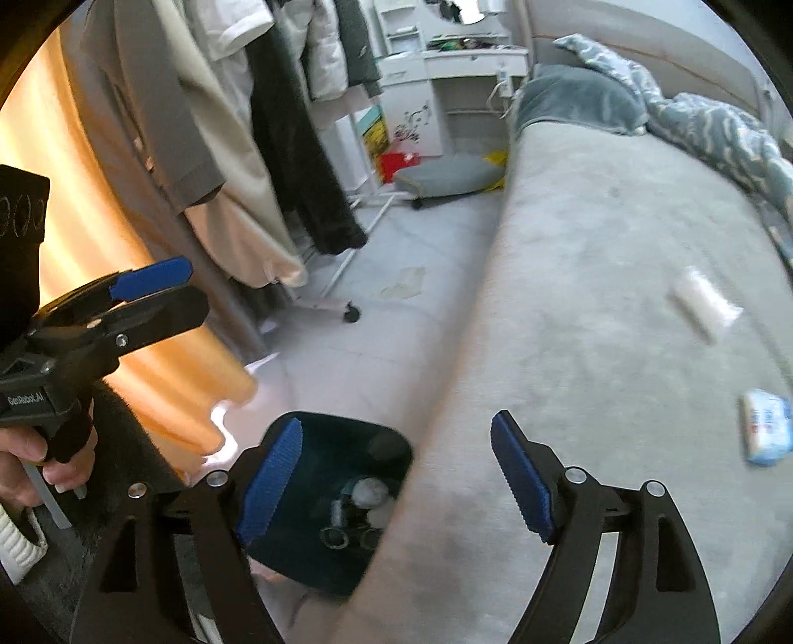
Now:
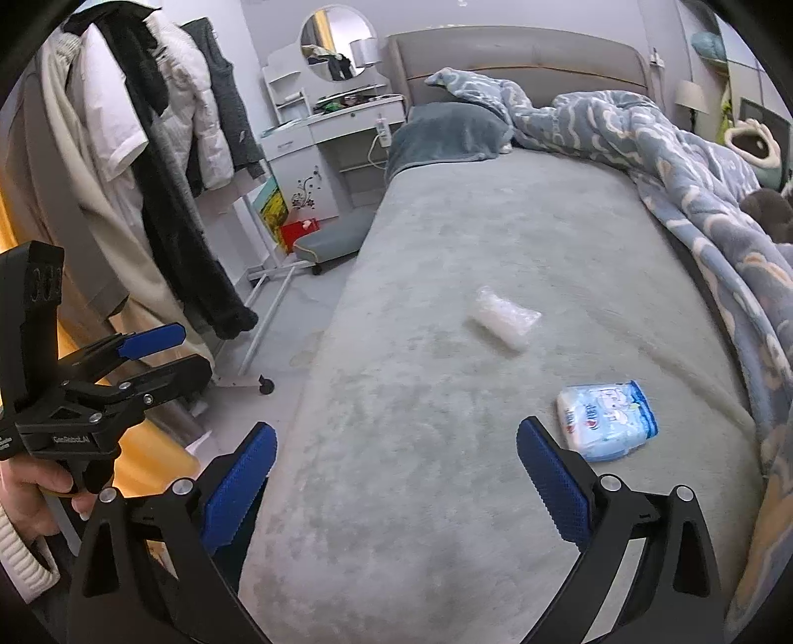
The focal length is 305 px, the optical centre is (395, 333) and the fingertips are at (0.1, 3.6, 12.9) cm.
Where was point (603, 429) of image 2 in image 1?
[773, 435]
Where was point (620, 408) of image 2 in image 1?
[781, 419]
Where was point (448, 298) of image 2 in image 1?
[646, 265]
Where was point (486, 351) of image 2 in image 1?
[689, 333]
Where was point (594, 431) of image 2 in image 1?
[768, 435]
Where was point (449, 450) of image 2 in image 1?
[672, 431]
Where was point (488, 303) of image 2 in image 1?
[700, 284]
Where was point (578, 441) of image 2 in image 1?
[760, 442]
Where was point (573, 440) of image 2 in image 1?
[756, 440]
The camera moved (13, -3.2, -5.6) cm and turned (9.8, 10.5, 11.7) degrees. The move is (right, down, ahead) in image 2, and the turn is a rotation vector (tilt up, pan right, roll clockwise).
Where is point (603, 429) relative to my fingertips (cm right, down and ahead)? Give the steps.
Same point in image 1: (773, 435)
Lens distortion: too large to triangulate
Depth by eye ≈ 16.4 cm
Right of the camera ≈ 14.2 cm
Down from the camera ≈ 6.5 cm
From the fingertips = (right, down, depth) − fingertips = (14.2, 6.5, 16.4) − (0.1, 3.6, 12.9) = (14.1, 2.9, 3.5) cm
Is that point where the fingertips would close? no
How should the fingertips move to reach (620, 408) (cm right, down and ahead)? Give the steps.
Same point in image 1: (781, 419)
Lens distortion: too large to triangulate
Depth by eye ≈ 17.0 cm
Right of the camera ≈ 16.1 cm
Down from the camera ≈ 5.4 cm
From the fingertips = (right, down, depth) − fingertips = (16.1, 5.4, 17.0) − (0.1, 3.6, 12.9) = (16.0, 1.8, 4.1) cm
Is that point where the fingertips would close? no
